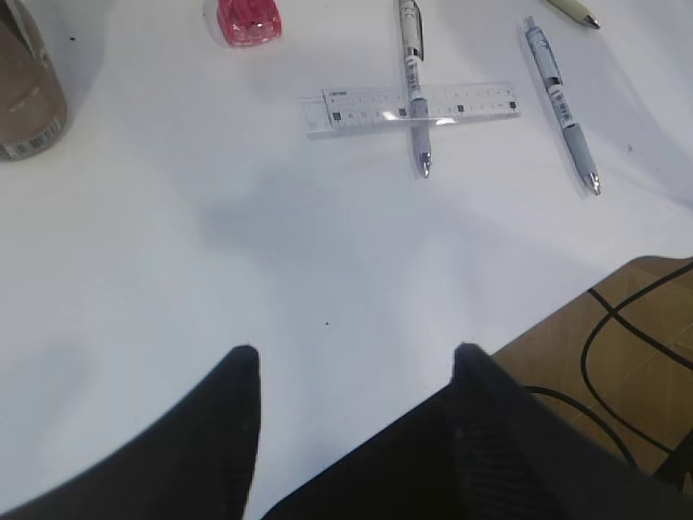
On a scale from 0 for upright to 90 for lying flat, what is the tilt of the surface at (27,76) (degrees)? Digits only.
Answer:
4
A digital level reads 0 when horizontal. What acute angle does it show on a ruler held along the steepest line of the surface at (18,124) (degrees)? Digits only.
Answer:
90
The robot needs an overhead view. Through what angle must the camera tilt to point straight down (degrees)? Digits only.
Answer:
21
